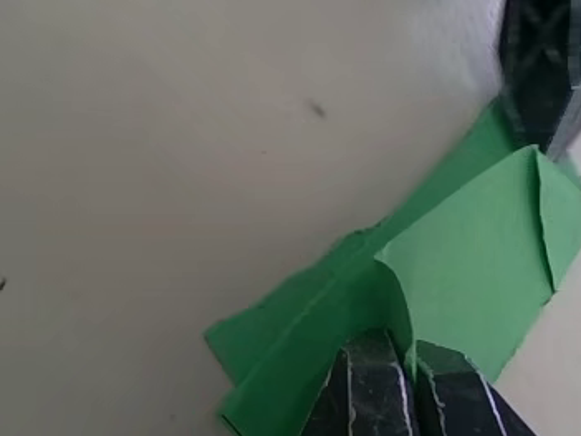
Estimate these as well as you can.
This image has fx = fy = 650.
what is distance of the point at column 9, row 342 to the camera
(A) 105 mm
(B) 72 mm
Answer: B
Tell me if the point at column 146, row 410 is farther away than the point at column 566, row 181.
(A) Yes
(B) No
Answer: B
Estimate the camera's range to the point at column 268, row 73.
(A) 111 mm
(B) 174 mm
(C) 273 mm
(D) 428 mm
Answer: A
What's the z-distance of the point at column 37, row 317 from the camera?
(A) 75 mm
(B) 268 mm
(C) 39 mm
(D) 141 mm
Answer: A
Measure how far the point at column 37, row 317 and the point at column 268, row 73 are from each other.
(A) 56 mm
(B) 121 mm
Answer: A
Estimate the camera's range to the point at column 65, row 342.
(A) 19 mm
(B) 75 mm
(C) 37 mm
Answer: B
